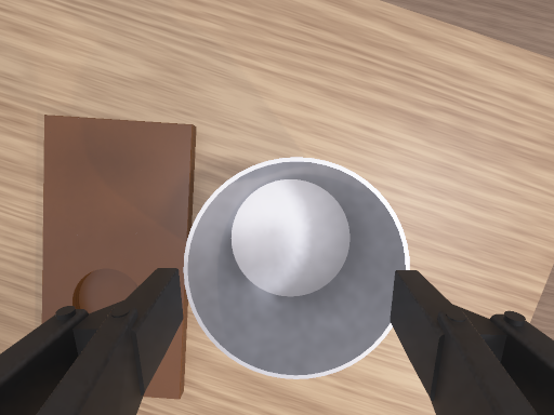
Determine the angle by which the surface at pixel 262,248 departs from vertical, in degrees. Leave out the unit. 90
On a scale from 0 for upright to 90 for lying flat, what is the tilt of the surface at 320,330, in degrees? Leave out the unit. 5
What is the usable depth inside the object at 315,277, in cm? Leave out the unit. 8.1
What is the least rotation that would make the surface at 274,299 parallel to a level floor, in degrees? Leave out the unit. 84
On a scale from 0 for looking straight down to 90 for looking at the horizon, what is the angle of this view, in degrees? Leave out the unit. 4
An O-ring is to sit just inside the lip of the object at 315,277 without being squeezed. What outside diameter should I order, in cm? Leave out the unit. 9.4
